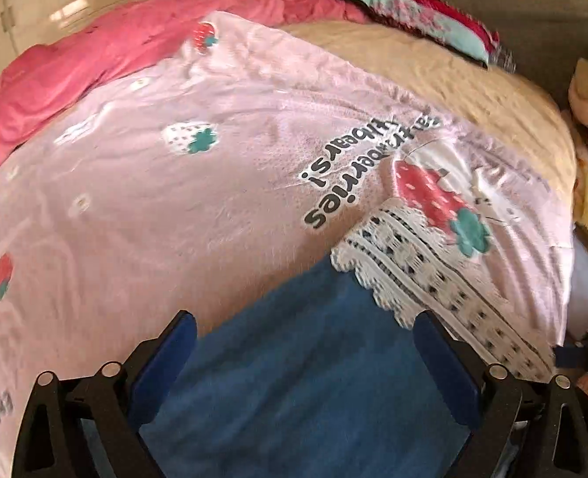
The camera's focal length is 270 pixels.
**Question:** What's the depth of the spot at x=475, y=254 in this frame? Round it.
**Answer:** roughly 17 cm

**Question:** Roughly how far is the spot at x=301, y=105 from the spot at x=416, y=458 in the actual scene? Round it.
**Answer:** roughly 34 cm

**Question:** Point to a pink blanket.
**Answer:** x=137, y=189

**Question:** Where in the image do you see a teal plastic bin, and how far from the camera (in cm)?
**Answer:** not in frame

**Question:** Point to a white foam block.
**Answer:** not visible

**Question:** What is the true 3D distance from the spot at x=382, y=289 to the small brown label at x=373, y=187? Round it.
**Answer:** no small brown label in this image

